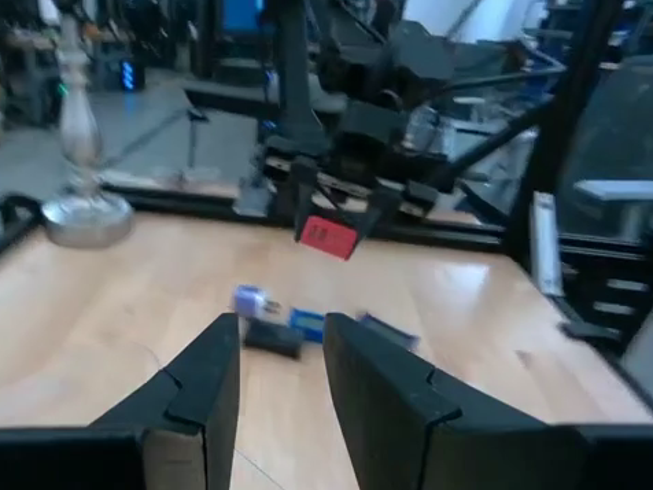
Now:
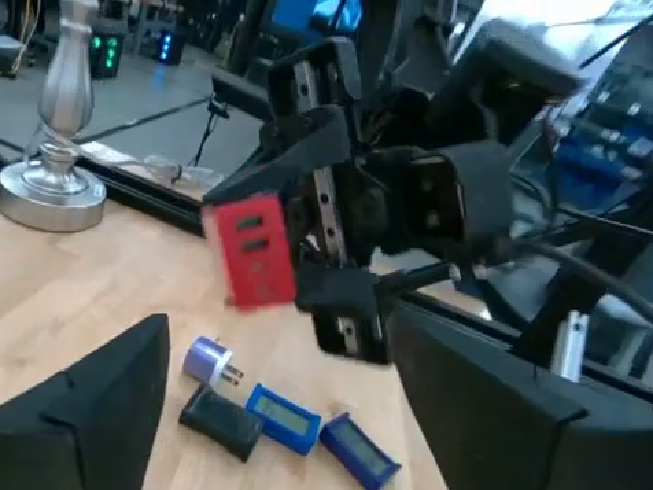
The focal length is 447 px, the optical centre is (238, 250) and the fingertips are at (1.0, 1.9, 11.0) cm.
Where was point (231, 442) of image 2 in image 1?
[285, 350]
